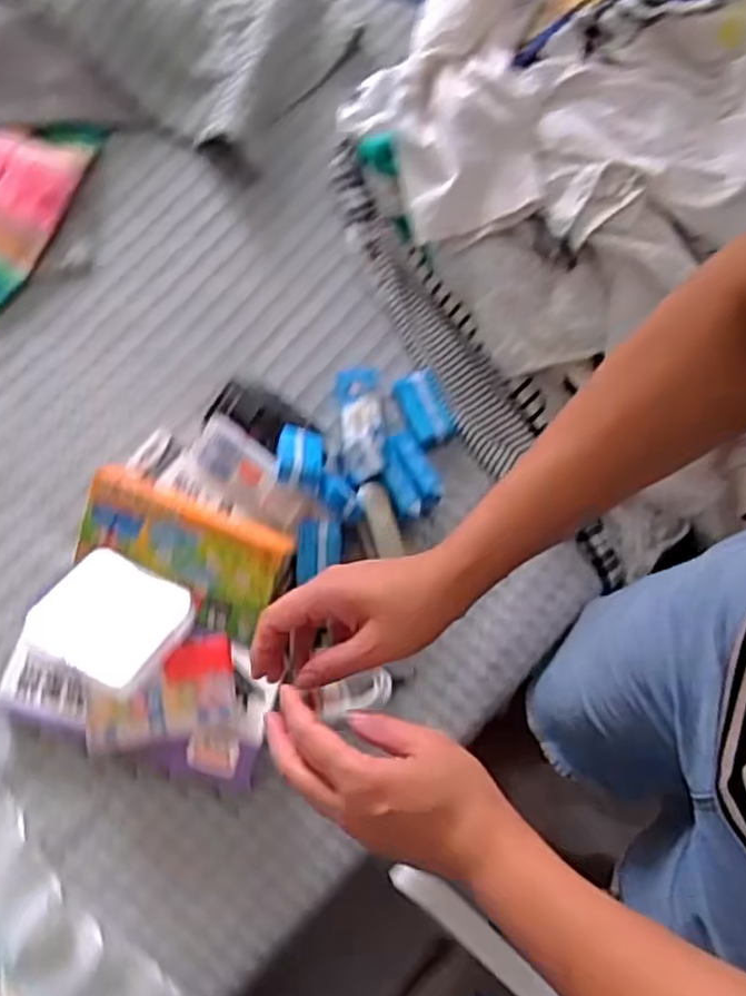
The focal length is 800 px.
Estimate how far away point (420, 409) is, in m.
0.832
